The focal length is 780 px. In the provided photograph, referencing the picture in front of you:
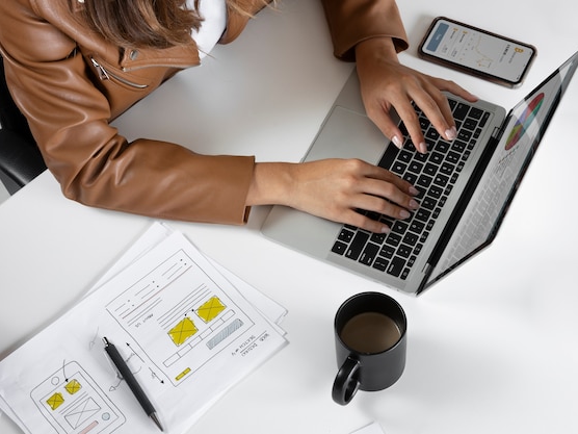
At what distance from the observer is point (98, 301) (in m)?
1.04

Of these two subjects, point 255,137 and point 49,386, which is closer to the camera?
point 49,386

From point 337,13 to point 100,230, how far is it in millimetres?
508

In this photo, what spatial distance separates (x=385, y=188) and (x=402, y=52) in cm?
29

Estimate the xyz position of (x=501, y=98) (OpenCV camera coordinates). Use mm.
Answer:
(318, -177, 1167)

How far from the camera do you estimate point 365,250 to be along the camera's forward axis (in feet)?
3.42

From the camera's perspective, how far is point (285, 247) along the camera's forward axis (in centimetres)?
107

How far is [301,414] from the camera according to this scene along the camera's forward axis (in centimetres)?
93

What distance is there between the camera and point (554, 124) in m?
1.13

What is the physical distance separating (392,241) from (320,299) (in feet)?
0.41

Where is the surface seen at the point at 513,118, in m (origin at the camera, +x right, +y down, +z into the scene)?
(0.32, -0.14, 1.11)

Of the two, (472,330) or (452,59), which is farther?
(452,59)

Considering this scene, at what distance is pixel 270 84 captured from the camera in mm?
1218

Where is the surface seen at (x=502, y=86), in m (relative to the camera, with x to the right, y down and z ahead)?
(0.32, -0.20, 1.18)

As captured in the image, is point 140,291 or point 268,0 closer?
point 140,291

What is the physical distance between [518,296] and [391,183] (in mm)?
225

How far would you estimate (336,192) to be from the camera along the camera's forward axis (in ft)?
3.50

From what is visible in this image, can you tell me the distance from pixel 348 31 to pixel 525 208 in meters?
0.39

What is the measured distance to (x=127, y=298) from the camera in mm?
1039

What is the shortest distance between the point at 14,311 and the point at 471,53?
770mm

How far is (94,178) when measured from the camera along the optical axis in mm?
1099
